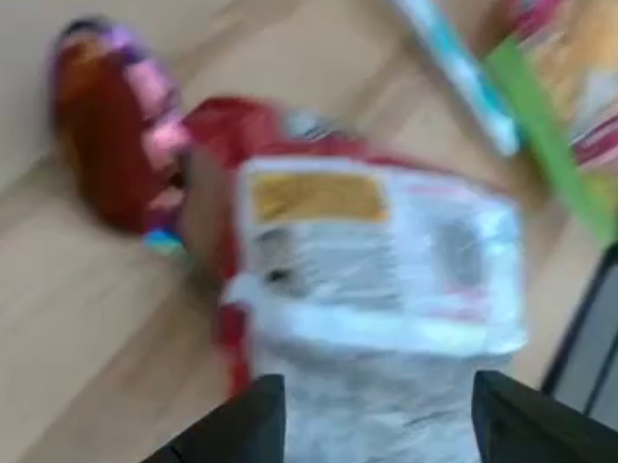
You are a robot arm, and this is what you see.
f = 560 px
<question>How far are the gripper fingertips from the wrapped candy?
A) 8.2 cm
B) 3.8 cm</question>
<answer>A)</answer>
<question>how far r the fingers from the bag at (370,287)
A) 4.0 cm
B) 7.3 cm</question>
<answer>A)</answer>
